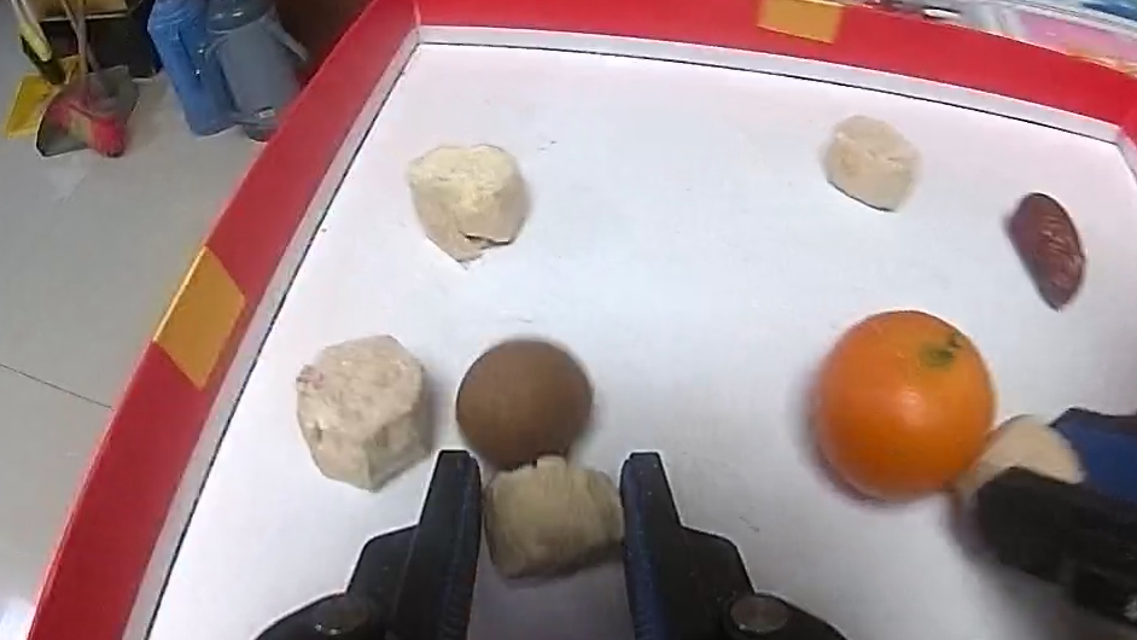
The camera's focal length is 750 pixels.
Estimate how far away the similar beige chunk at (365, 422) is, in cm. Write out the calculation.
Physical size: about 2.8 cm
Edge pixels: (351, 341), (377, 487)
Size in pixels = sqrt((377 - 351)^2 + (487 - 341)^2) = 148 px
Distance = focal length * physical size / size in pixels = 750 * 2.8 / 148 = 14.2 cm
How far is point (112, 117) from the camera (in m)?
1.569
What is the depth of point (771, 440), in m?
0.141
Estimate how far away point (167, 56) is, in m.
1.398
